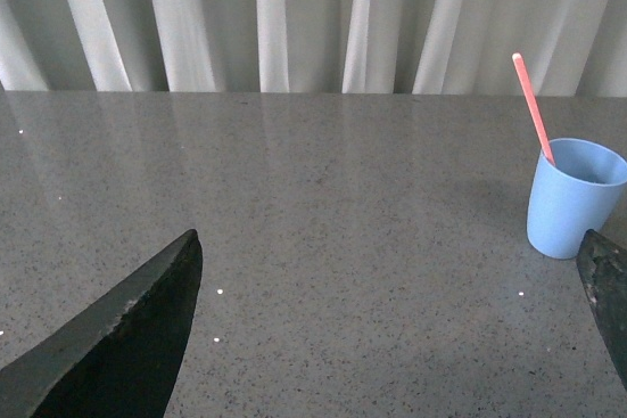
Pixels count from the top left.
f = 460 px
How big is the blue cup at [574, 196] along its longest side? -> 0.116 metres
